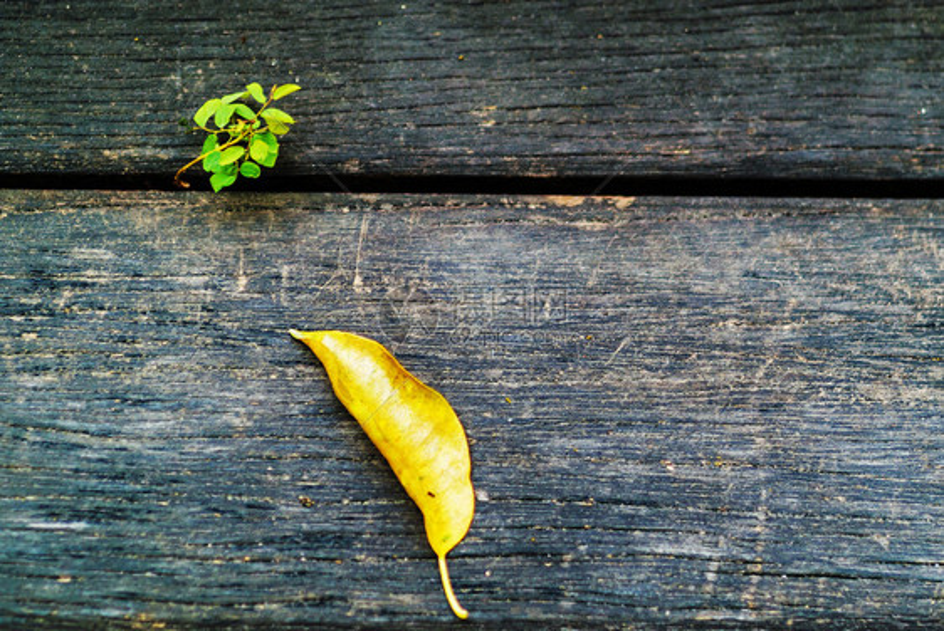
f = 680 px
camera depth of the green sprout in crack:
18.8cm.
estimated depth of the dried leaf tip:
18.0cm.
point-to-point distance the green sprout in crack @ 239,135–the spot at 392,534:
11.7cm.
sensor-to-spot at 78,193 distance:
19.9cm.
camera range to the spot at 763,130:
19.6cm.
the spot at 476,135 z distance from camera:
19.8cm.
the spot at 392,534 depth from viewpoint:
18.3cm.
